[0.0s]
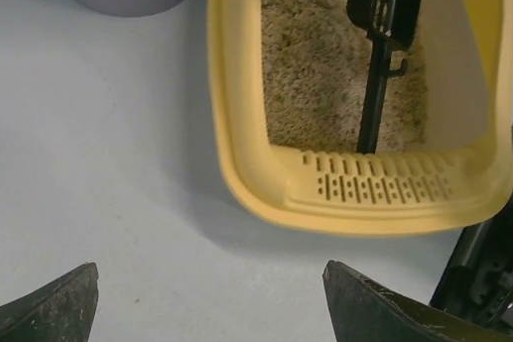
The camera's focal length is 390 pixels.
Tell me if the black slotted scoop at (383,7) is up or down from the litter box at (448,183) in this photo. up
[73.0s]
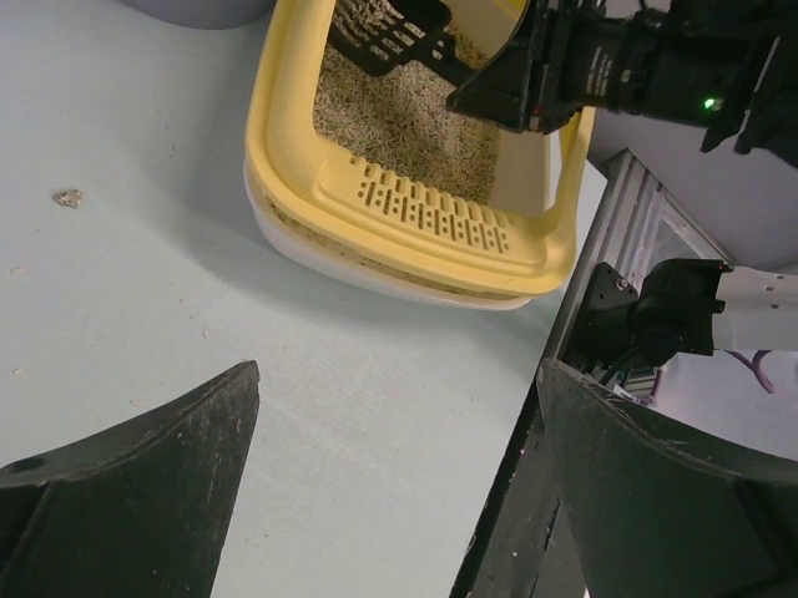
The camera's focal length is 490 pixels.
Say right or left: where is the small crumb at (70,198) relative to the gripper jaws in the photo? left
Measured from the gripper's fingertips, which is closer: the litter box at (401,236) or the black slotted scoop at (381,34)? litter box
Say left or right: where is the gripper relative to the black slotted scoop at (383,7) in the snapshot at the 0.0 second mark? left
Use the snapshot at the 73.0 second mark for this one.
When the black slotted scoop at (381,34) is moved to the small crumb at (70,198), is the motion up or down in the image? down
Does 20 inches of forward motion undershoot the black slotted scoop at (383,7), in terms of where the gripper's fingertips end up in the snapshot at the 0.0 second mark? No.
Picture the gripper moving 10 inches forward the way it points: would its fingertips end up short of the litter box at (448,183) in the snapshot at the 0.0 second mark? No.
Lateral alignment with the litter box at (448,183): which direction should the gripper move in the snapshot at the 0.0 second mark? right
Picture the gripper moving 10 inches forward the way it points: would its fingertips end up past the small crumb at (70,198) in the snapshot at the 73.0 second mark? Yes.
